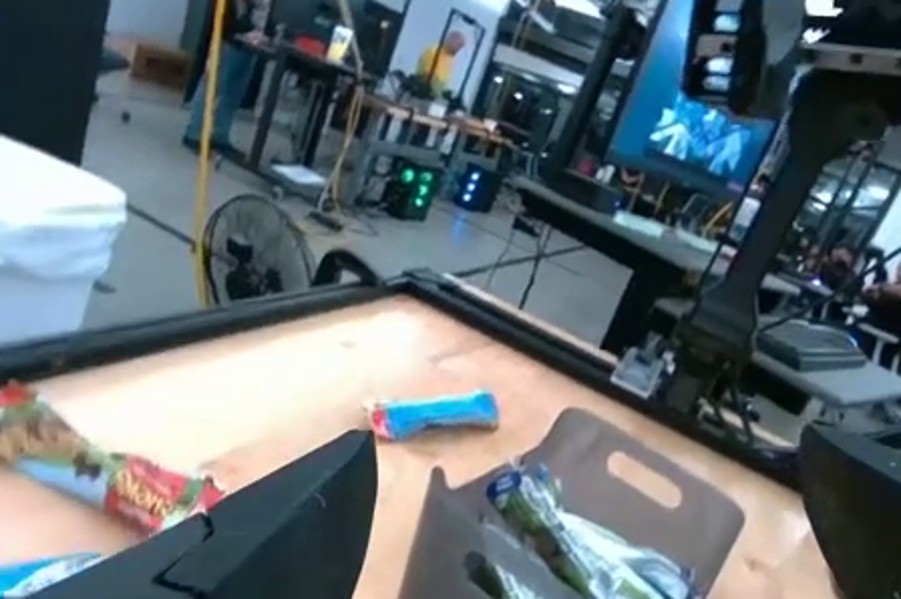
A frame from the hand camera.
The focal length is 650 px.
How far does the hand need to go straight ahead to be even with the red-wrapped granola bar? Use centimetres. Reply in plain English.
Answer: In the pointing direction, the distance still to close between the jaws and the red-wrapped granola bar is 18.9 cm.
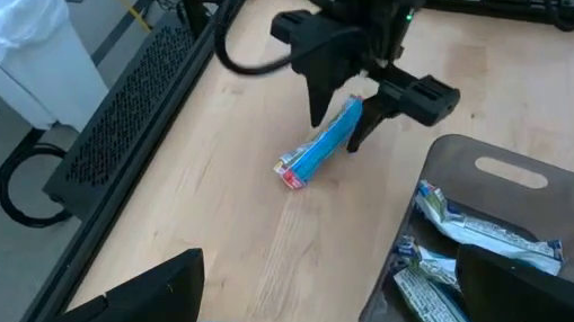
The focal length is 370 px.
How far does the hand need to go straight ahead to be even with the tray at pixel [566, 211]? Use centimetres. Reply in plain English.
Answer: In the pointing direction, the distance still to close between the jaws and the tray is 17.7 cm.
